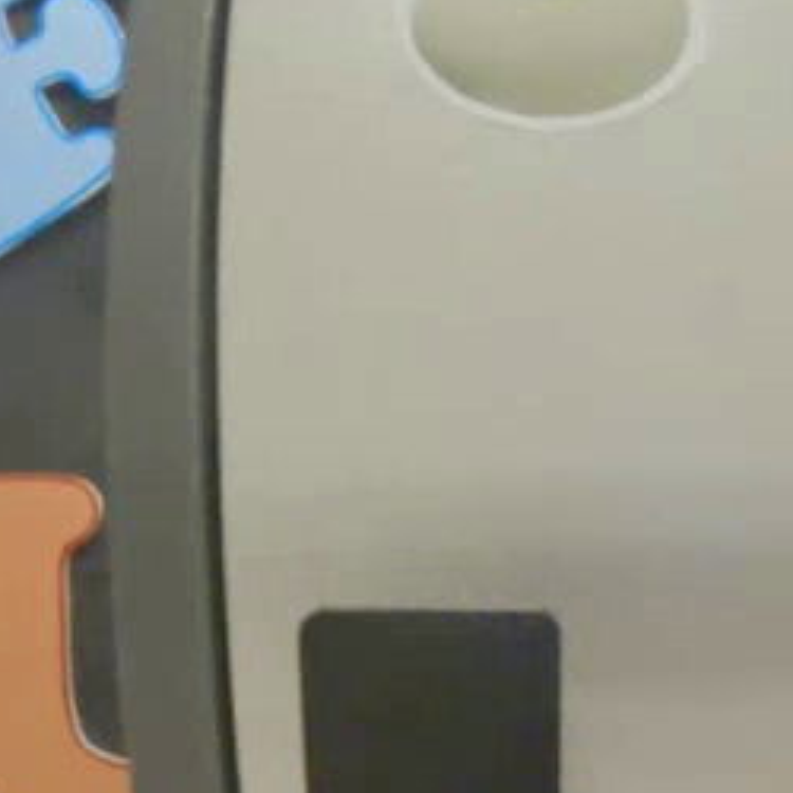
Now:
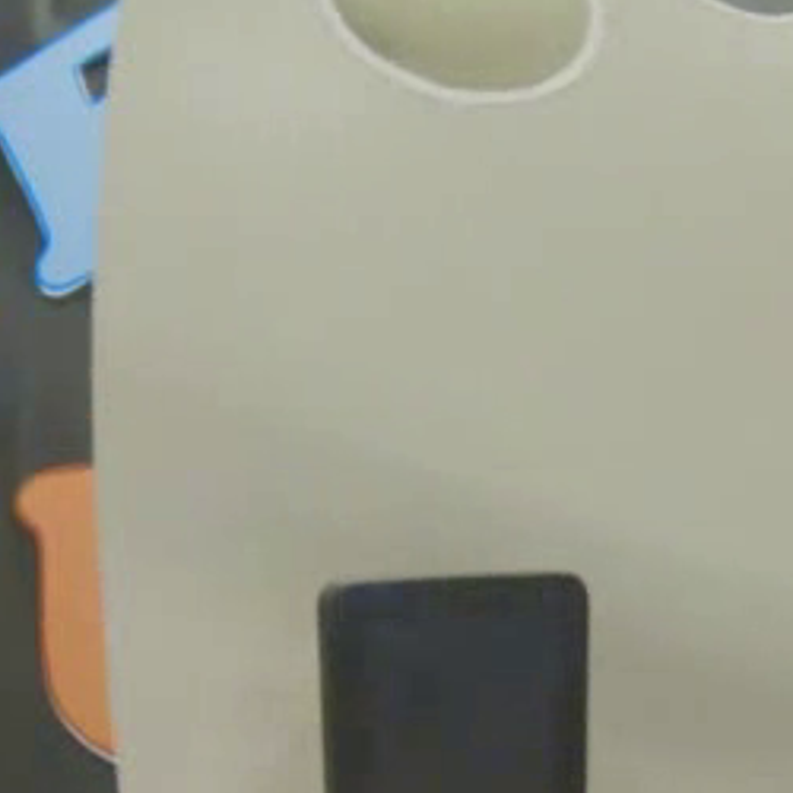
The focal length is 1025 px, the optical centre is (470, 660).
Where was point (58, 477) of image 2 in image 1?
out of view
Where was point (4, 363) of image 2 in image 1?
out of view
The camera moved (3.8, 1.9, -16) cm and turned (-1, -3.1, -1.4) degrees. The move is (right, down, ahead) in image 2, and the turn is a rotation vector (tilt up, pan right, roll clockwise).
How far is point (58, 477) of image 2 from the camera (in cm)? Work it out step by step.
Match in image 1: out of view, so can't triangulate
Depth: about 83.4 cm
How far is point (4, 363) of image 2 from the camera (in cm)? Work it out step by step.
Match in image 1: out of view, so can't triangulate
Depth: about 83.9 cm
